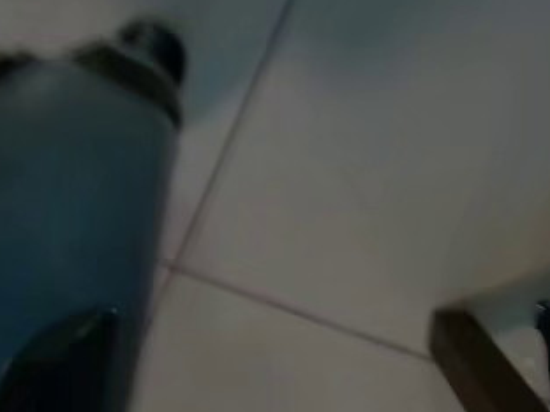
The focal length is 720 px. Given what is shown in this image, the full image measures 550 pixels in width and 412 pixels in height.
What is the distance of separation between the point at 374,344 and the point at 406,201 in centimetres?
13.2

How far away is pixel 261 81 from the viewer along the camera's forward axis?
57.5cm

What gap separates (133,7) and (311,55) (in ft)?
0.471

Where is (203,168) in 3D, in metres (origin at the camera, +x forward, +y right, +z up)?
(0.587, -0.059, 0.031)

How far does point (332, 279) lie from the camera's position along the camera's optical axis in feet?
2.040

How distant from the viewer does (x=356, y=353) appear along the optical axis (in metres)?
0.638

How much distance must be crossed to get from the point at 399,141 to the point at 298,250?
0.125 m

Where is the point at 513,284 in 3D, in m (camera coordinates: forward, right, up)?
(0.640, 0.213, -0.070)

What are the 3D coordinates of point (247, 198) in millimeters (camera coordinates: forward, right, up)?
(598, -23, 6)

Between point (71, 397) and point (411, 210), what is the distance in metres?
0.545

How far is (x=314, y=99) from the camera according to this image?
58.2cm

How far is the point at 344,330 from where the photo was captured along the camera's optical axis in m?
0.633

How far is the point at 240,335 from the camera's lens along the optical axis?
62.5 centimetres

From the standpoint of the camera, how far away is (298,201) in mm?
603

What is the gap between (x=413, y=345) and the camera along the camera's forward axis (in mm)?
641

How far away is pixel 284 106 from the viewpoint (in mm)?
582
